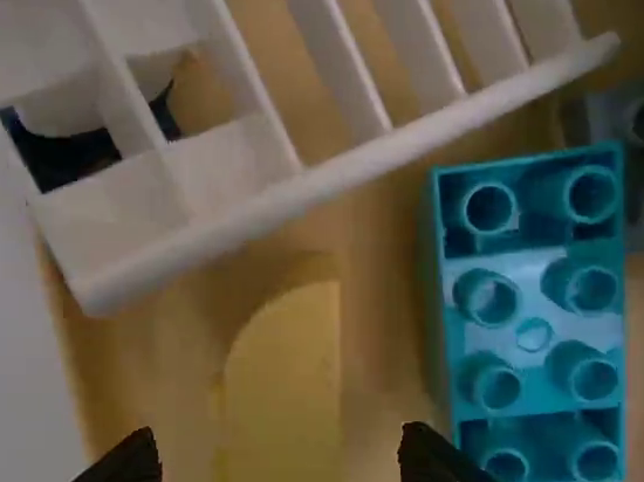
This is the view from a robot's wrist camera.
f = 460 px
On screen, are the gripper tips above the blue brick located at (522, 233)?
no

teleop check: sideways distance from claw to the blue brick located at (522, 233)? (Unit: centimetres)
right 4.7

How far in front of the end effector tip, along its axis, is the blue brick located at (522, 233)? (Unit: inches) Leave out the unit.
0.5

